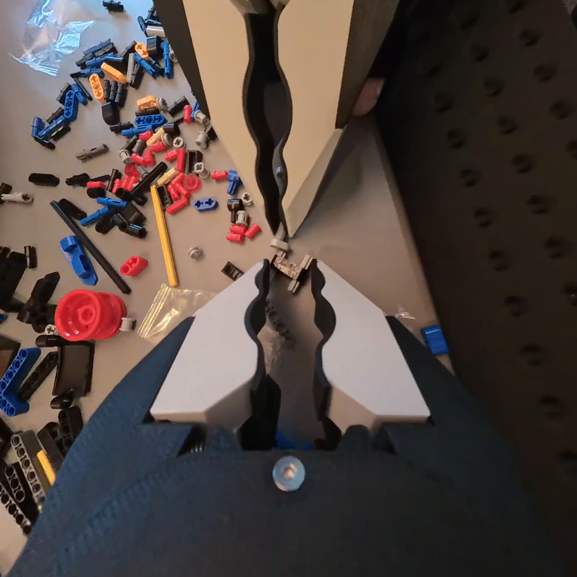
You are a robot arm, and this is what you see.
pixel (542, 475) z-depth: 106 millimeters.
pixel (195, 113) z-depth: 177 millimeters.
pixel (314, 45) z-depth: 91 millimeters.
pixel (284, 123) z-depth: 164 millimeters.
